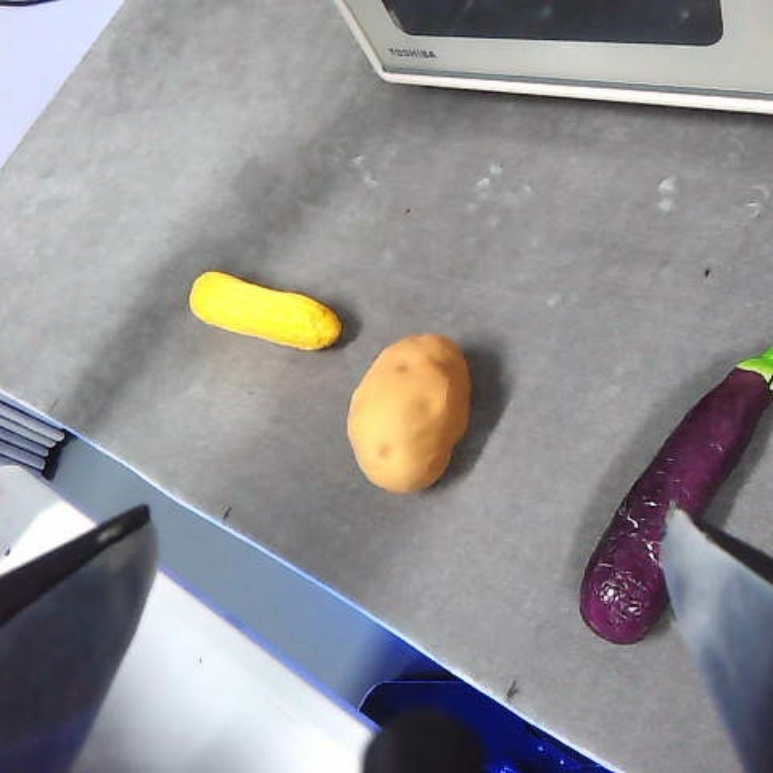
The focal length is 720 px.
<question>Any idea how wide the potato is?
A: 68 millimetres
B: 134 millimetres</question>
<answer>A</answer>
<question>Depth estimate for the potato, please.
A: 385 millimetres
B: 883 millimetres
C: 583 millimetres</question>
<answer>A</answer>
